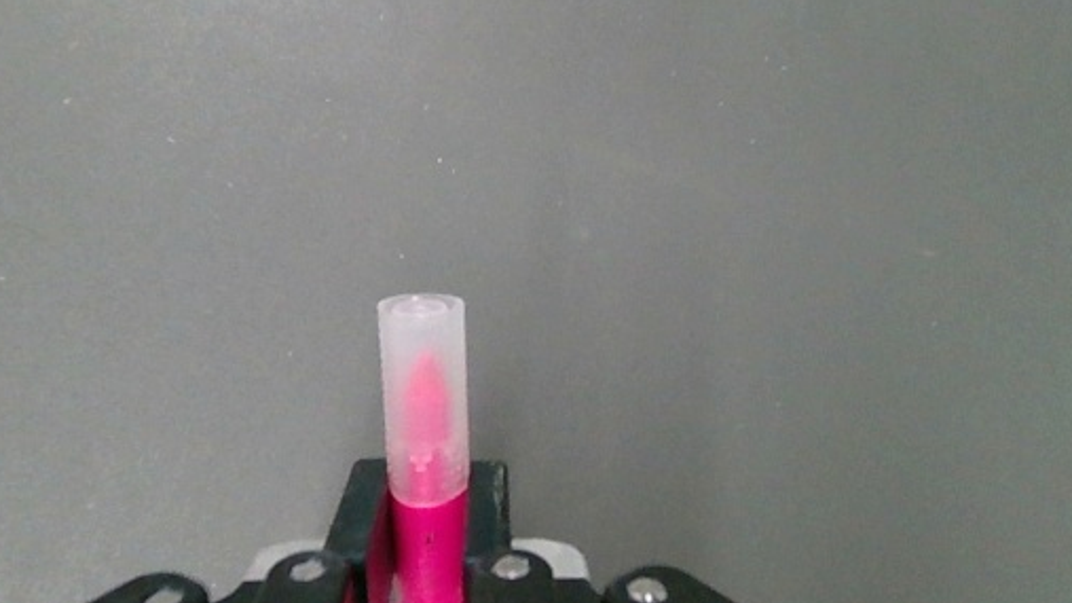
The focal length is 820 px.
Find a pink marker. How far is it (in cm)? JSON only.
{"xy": [419, 324], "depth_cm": 13.5}
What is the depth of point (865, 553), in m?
0.34
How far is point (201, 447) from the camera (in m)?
0.29
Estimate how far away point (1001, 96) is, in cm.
47.3
